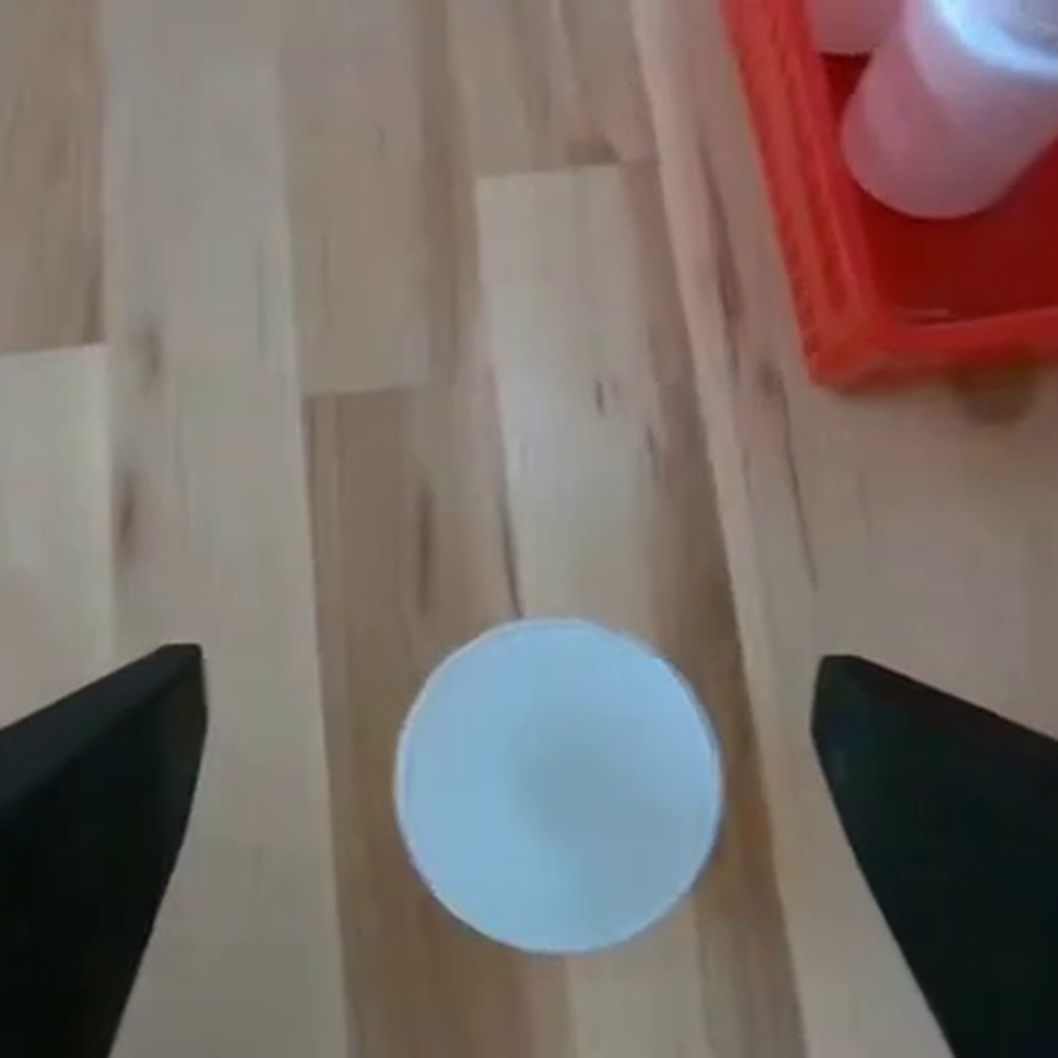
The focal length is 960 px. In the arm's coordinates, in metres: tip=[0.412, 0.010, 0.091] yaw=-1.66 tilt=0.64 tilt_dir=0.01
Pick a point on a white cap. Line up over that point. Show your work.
White cap: pixel (559, 789)
Going straight down, the gripper lands at: (525, 723)
Offset right in the image: about 0.004 m
Offset up in the image: about -0.009 m
Image right, in the arm's axes = (cos(yaw), sin(yaw)) = (cos(-1.66), sin(-1.66)) = (-0.089, -0.996)
Image up, in the arm's axes = (-sin(yaw), cos(yaw)) = (0.996, -0.089)
Move = offset right * image right + offset up * image up = 0.004 * (-0.089, -0.996) + (-0.009) * (0.996, -0.089) = (-0.009, -0.003) m
Target = tip + move = (0.412, 0.010) + (-0.009, -0.003) = (0.403, 0.007) m
Length of the move = sqrt((-0.009)^2 + (-0.003)^2) = 0.009 m
Lined up to begin with (within 0.02 m)? 0.009 < 0.02, so yes
